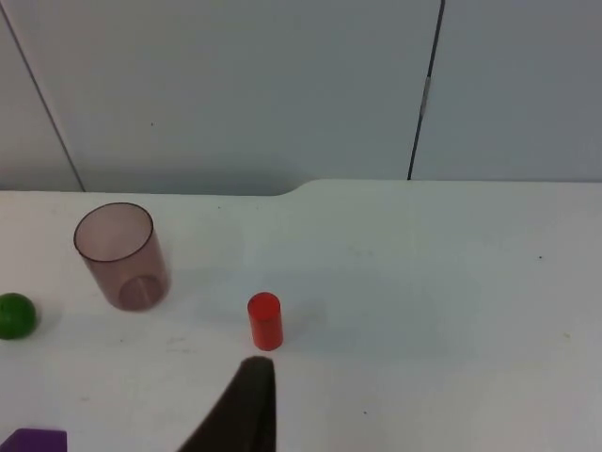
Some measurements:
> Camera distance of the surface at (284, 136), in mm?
646 millimetres
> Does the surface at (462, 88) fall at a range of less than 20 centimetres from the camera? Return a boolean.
false
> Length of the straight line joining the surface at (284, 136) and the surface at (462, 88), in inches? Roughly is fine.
8 inches
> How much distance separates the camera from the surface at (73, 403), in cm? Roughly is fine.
52 centimetres
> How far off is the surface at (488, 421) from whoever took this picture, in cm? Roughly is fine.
50 centimetres
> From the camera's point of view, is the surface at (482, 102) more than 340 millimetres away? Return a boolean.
true
